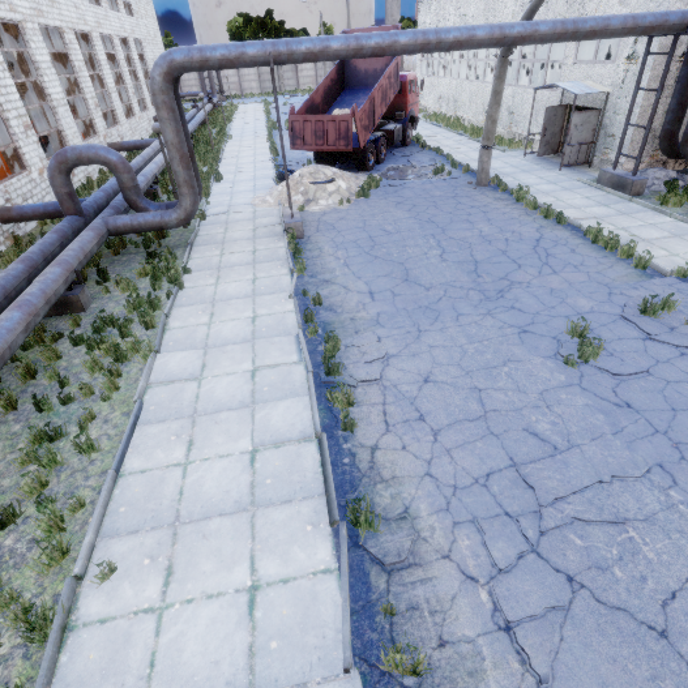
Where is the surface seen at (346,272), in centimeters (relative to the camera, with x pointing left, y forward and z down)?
(-7, 1129, -198)

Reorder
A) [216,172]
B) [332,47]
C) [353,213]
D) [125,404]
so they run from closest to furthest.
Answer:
[125,404], [332,47], [353,213], [216,172]

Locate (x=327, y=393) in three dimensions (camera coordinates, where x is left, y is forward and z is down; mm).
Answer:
(292, 7154, 823)

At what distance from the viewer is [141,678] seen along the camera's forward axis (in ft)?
14.1

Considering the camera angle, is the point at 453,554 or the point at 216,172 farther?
the point at 216,172

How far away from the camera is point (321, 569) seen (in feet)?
16.5

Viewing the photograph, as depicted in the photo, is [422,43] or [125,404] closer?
[125,404]

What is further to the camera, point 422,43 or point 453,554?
point 422,43

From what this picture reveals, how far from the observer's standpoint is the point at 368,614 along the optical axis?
15.2ft

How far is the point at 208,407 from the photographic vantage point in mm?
7361

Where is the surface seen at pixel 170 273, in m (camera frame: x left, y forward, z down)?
(4.89, 11.68, -2.02)

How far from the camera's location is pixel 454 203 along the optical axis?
15391 millimetres

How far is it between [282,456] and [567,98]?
69.6 ft

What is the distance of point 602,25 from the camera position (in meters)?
11.5

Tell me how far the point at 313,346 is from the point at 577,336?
525 centimetres

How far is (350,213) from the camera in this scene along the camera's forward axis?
598 inches

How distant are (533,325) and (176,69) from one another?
35.4ft

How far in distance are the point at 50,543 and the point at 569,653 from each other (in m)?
5.83

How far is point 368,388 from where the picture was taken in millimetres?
7494

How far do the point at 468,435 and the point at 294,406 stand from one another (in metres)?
2.86

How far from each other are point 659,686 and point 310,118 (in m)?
19.0

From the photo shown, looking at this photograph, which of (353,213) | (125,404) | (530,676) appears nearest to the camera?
(530,676)

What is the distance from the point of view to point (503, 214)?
554 inches
